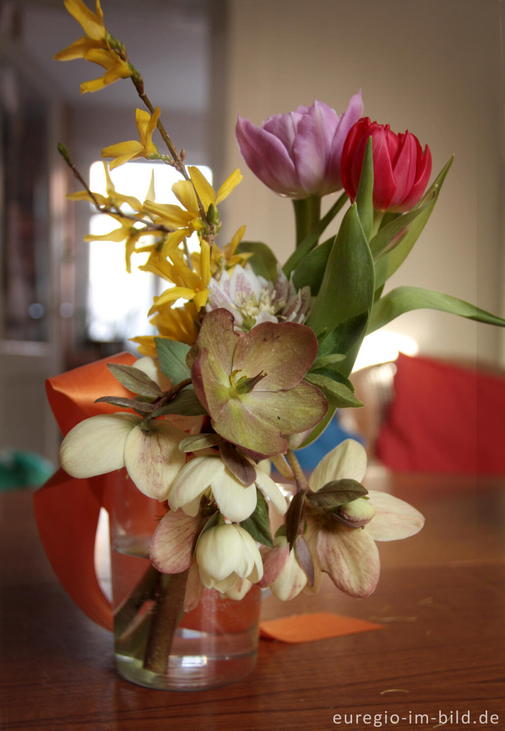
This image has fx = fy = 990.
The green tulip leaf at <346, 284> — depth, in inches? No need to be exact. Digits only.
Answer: 19
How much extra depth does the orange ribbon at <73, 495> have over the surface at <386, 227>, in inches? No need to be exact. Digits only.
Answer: 4
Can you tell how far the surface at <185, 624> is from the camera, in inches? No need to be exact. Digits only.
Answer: 21
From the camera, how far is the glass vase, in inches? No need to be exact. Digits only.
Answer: 21
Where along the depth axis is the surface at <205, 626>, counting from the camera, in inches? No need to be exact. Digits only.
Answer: 21
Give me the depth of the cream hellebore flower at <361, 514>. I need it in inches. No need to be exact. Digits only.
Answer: 18
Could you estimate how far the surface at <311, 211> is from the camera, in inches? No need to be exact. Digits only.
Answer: 21
